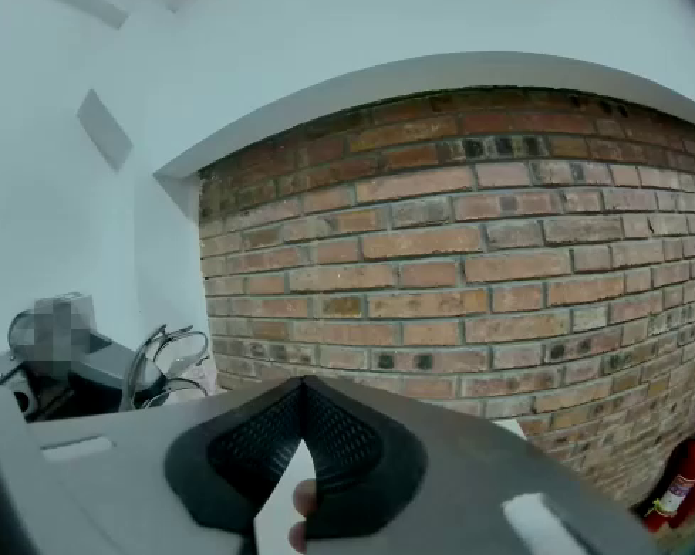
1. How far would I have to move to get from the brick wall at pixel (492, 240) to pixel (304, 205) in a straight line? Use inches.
My estimate is 15.6 in.
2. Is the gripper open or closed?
Open
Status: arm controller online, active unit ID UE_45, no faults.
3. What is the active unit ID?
UE_45
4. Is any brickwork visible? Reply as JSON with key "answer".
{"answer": "yes"}
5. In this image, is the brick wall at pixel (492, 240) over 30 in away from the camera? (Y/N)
N.
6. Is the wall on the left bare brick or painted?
Painted
